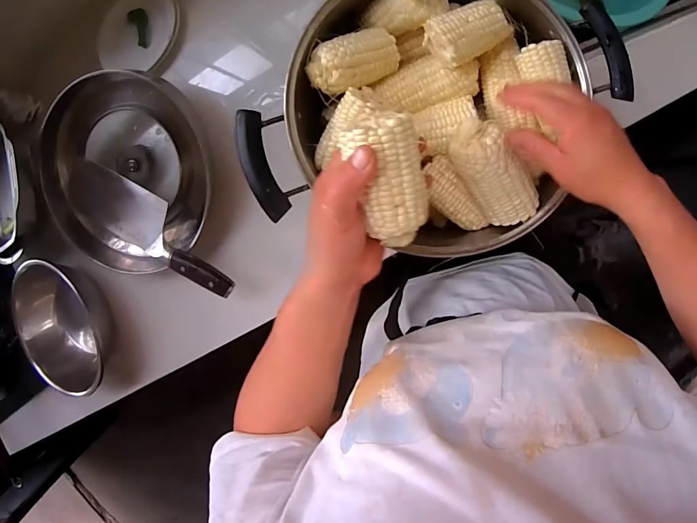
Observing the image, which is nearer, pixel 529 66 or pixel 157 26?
pixel 529 66

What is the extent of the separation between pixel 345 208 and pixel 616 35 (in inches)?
12.39

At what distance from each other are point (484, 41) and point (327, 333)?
0.306 metres

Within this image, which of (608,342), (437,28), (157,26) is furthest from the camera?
(157,26)

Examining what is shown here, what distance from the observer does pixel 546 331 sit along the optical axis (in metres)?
0.289

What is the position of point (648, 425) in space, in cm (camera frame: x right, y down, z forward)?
(17.2, 10.3, 18.6)

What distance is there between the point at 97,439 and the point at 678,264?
2.605 m

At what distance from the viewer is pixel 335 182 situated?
0.907ft

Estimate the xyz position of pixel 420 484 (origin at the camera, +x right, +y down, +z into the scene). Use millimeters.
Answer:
(38, 130, 215)

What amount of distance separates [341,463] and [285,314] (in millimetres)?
127

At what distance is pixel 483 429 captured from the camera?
23.8 centimetres

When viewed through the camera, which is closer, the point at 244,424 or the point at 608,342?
the point at 608,342

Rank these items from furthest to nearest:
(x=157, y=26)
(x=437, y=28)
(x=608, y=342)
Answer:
1. (x=157, y=26)
2. (x=437, y=28)
3. (x=608, y=342)

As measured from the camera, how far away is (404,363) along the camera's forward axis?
0.306 meters

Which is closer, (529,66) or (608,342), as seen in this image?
(608,342)

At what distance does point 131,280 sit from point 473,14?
59.4 centimetres

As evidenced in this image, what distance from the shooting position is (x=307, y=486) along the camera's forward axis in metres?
0.267

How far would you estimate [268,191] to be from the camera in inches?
14.99

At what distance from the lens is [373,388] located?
11.70 inches

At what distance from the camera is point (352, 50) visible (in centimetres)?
36.4

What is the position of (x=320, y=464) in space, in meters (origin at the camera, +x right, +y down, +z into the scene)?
(-0.025, 0.149, 0.282)

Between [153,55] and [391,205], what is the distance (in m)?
0.476

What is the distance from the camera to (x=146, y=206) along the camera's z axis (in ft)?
1.718
